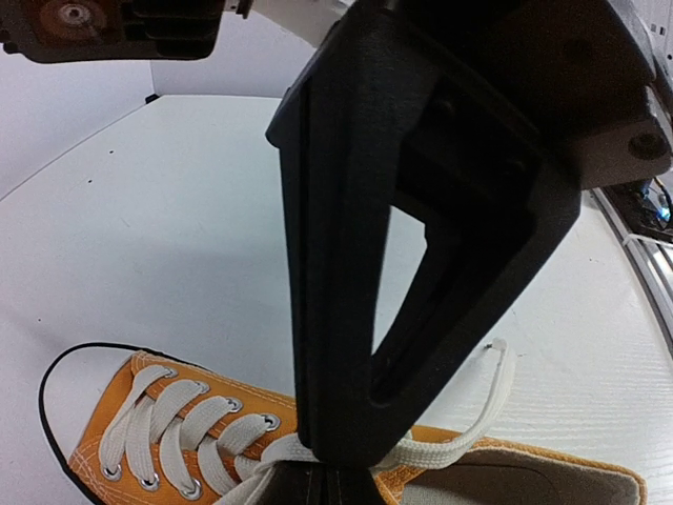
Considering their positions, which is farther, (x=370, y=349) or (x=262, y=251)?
(x=262, y=251)

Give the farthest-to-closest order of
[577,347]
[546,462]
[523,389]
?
[577,347], [523,389], [546,462]

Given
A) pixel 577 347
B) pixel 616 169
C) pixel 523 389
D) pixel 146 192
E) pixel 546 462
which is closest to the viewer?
pixel 616 169

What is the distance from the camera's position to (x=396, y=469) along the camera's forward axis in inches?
3.53

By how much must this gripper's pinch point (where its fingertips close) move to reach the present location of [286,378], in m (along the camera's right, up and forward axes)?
(-0.022, -0.019, 0.088)

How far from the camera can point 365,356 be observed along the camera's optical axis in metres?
0.061

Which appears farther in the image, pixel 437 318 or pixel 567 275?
pixel 567 275

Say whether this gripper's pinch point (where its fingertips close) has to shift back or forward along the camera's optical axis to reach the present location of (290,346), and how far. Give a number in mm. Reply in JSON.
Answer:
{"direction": "forward", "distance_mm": 104}

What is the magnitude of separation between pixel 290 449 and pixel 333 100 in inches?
2.92

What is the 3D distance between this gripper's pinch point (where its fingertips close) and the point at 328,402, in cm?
4.1

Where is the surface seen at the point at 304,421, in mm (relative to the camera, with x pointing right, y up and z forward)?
(-5, -37, 69)

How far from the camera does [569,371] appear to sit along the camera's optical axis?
0.590 feet

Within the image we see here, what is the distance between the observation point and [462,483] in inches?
4.58

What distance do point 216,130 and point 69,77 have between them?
11.18 inches

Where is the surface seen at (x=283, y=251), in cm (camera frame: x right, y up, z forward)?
(-3.2, -0.4, 26.1)

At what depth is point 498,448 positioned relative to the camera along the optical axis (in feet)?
0.305

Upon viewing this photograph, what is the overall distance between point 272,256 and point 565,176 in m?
0.214

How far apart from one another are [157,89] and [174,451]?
729 mm

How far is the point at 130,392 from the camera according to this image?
0.116 meters

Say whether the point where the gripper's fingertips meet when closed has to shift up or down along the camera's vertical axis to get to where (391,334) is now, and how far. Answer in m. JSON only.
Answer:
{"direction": "up", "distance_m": 0.031}

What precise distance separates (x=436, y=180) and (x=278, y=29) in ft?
1.854

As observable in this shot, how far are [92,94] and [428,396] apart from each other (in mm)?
657

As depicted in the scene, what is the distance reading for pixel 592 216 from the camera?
1.061 feet

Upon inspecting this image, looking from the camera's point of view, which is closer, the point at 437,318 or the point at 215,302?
the point at 437,318

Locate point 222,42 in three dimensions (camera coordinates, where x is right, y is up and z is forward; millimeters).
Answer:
(-185, 360, 547)

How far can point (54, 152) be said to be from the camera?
1.426 ft

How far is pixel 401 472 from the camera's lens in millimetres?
90
